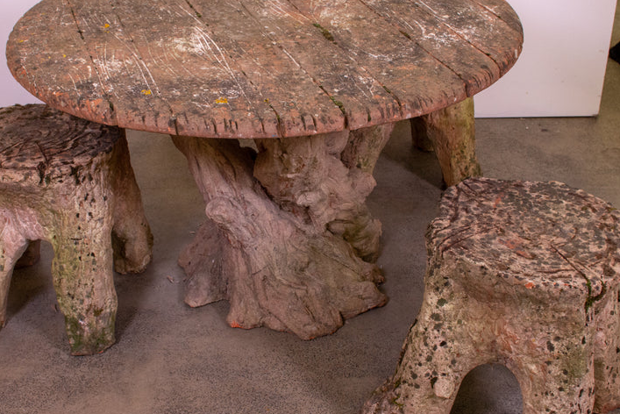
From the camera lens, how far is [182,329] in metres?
2.37

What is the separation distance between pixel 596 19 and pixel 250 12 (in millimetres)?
1699

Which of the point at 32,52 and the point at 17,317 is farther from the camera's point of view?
the point at 17,317

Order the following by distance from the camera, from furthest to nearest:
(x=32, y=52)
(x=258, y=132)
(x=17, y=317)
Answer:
(x=17, y=317) → (x=32, y=52) → (x=258, y=132)

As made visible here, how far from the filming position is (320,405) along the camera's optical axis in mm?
2090

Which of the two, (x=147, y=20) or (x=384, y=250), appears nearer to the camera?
(x=147, y=20)

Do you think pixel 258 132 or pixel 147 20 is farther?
pixel 147 20

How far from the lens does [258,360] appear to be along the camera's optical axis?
2245mm

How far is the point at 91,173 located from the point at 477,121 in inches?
75.3

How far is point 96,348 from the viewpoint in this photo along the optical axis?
2266mm

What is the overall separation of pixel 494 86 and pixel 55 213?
2005 millimetres

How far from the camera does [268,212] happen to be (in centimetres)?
236

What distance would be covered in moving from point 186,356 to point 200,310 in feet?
0.70

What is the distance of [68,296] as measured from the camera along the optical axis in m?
2.20

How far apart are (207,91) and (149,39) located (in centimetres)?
36

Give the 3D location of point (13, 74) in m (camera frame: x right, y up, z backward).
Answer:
(-0.69, 0.31, -1.98)

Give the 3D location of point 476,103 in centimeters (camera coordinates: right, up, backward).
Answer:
(69, 43, -354)

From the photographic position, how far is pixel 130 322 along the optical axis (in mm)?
2398

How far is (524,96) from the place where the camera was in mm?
3528

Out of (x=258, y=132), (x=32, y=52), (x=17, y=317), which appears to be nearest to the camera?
(x=258, y=132)

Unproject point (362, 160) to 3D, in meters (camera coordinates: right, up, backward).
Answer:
(0.17, 0.15, -2.67)

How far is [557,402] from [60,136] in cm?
137

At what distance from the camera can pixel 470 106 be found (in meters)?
2.82
